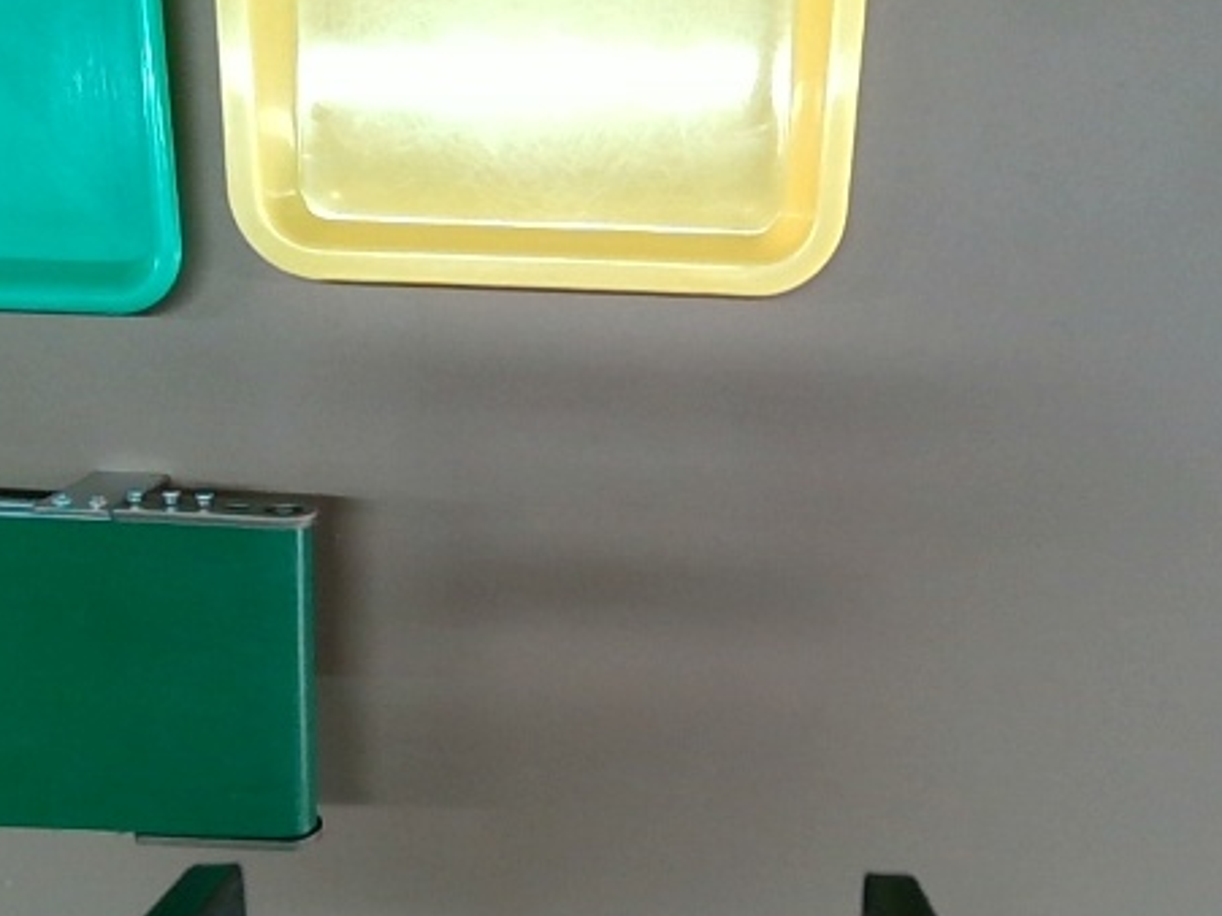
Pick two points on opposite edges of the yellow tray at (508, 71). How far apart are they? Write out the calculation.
Real span ≈ 26.5 cm
Edges: (223, 78), (857, 78)
Apparent span = 857 − 223 = 634 px
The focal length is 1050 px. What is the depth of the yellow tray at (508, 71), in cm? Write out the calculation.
Distance = focal length × real span / apparent span = 1050 × 26.5 / 634 = 43.9 cm
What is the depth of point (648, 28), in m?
0.455
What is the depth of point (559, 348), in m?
0.492
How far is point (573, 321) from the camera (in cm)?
48.9
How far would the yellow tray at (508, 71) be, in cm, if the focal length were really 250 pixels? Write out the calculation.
Distance = focal length × real span / apparent span = 250 × 26.5 / 634 = 10.4 cm
